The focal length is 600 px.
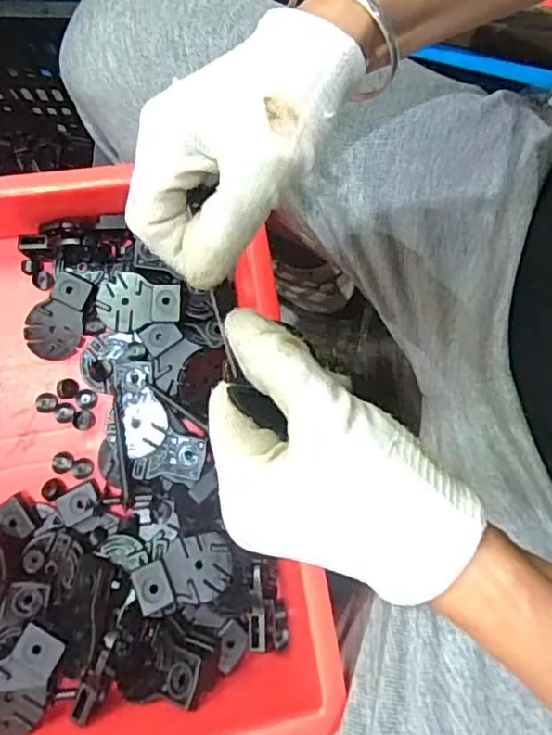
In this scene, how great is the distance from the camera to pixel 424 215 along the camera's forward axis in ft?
1.297

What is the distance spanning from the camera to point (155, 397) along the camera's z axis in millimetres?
426

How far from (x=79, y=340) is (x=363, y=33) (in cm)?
29.4

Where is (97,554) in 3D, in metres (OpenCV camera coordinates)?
(-0.119, 0.112, 0.419)

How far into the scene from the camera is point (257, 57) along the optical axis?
219mm

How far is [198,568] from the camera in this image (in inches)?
16.47

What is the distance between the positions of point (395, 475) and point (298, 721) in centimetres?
21.5

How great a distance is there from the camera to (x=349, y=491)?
9.19 inches

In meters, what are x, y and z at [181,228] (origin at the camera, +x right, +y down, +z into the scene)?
(-0.040, -0.060, 0.234)

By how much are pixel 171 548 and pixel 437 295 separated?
24.3 cm

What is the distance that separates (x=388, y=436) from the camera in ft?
0.756

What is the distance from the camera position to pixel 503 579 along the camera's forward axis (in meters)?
0.231

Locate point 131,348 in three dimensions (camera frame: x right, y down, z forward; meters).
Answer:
(-0.105, -0.021, 0.424)

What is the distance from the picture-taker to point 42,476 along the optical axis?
428mm

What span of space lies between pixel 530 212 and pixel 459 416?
140 mm

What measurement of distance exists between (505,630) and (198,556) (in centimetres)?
22.7

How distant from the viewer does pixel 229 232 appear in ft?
0.738

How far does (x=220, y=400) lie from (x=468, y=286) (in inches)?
9.45

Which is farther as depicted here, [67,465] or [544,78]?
[544,78]
